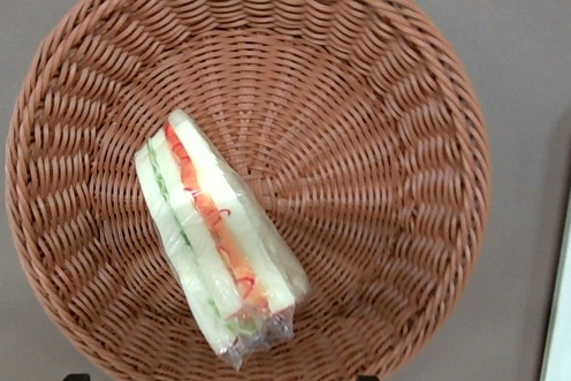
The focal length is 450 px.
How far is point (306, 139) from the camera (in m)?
0.30
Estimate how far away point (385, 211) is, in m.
0.31
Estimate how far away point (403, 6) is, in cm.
24.0
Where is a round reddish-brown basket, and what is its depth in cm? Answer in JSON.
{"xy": [383, 130], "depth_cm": 29.8}
